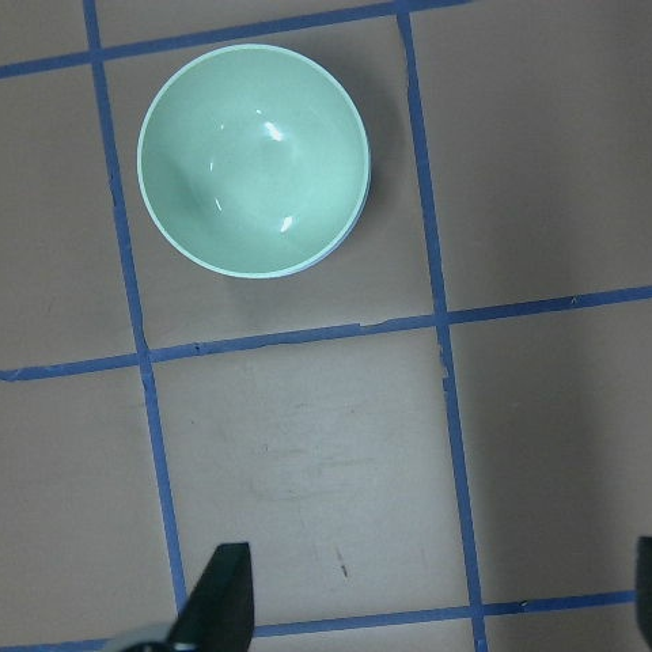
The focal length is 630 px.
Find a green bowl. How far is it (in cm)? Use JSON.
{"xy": [253, 150], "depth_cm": 47.4}
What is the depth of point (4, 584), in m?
0.530
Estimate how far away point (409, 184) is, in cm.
48.4
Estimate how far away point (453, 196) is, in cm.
48.3
